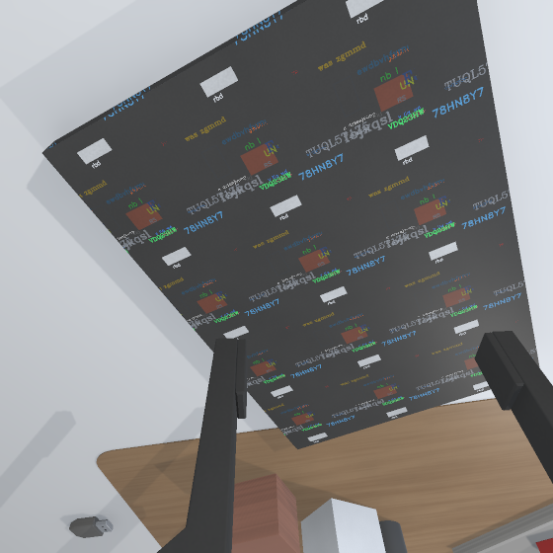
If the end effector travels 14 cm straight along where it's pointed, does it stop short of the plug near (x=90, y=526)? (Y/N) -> N
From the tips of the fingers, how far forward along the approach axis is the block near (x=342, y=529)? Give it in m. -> 0.064
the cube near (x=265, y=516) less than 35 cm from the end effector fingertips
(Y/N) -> Y
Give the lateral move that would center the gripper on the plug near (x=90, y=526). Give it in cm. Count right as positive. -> -17.2
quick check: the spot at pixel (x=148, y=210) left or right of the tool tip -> left
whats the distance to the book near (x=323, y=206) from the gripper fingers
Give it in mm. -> 72
